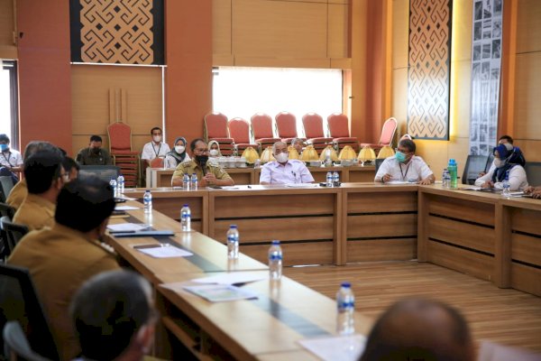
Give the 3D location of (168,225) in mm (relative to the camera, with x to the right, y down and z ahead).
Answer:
(-678, 296, 4867)

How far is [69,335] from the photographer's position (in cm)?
257

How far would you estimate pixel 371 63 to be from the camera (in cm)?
1503

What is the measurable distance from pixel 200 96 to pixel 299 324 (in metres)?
11.6

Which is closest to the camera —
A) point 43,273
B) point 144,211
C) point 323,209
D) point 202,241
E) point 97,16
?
point 43,273

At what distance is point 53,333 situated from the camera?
2.29 m

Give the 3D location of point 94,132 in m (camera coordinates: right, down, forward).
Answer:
(-3.24, -0.89, 13.48)

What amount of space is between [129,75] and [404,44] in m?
5.26

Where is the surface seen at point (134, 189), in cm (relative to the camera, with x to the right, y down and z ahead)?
(-130, 9, 702)

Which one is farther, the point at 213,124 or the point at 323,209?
the point at 213,124

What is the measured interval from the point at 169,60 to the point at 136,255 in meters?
10.3

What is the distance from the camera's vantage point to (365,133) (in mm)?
15141

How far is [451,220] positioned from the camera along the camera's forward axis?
7043mm

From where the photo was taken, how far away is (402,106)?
14.2 meters

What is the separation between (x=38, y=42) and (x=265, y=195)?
24.3ft

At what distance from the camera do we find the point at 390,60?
47.9 feet

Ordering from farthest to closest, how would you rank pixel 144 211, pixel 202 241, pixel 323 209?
pixel 323 209 → pixel 144 211 → pixel 202 241

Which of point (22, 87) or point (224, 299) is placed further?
point (22, 87)

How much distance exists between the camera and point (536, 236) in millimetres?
5906

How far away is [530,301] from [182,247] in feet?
10.4

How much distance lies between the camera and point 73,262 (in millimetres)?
2463

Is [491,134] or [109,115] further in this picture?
[109,115]

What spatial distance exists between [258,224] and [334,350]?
494cm
